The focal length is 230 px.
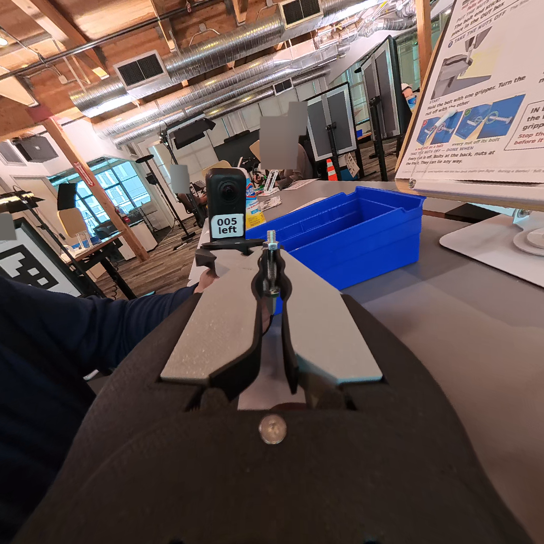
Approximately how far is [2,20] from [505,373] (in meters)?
5.05

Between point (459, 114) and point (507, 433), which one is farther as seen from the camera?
point (459, 114)

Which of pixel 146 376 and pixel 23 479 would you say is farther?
pixel 23 479

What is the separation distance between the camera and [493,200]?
230 millimetres

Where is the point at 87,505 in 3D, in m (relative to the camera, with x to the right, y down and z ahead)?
(-0.032, 0.041, 0.040)

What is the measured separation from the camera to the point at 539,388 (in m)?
0.18

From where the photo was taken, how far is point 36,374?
281mm

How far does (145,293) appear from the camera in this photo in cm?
318.7

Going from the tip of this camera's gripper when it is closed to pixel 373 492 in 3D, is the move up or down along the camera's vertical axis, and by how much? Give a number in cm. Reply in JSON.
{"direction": "down", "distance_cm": 5.4}

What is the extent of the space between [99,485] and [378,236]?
13.88 inches

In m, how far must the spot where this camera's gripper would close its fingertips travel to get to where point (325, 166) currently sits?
3.62

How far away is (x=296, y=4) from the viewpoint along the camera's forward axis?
3.51 metres

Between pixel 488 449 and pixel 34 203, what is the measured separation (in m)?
2.42

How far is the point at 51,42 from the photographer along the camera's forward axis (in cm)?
310.5

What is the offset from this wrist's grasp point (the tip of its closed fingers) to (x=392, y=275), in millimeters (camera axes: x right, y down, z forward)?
(190, 20, 205)

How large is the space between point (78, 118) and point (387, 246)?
6286 millimetres

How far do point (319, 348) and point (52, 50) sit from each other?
5416mm

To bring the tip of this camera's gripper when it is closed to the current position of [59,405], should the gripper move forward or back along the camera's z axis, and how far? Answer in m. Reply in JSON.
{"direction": "forward", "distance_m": 0.140}

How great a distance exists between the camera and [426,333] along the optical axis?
0.25 m

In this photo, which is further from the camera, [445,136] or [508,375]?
[445,136]

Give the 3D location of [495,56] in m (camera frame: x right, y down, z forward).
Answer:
(0.240, -0.231, 0.245)

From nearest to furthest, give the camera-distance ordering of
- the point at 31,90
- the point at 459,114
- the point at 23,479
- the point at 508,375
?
1. the point at 508,375
2. the point at 23,479
3. the point at 459,114
4. the point at 31,90

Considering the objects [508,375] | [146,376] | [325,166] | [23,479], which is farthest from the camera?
[325,166]

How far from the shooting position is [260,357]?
0.08 metres

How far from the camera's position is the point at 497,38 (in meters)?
0.24

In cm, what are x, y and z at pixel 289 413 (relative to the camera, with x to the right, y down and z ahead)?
(0.4, 3.3, 5.2)

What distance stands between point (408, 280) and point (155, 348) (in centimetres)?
35.5
